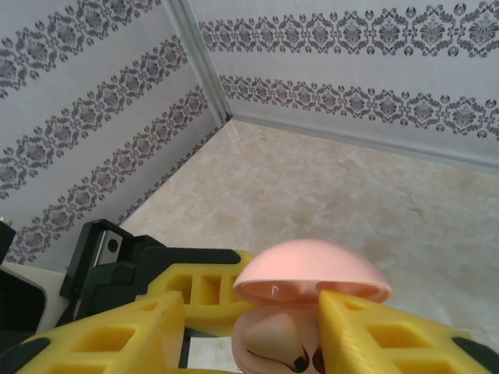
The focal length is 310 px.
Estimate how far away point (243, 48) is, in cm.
67.4
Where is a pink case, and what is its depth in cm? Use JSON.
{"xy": [284, 278], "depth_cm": 8.7}
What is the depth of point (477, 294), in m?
0.373
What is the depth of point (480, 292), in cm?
37.4
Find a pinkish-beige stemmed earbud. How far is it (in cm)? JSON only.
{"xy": [273, 339], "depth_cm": 9.0}
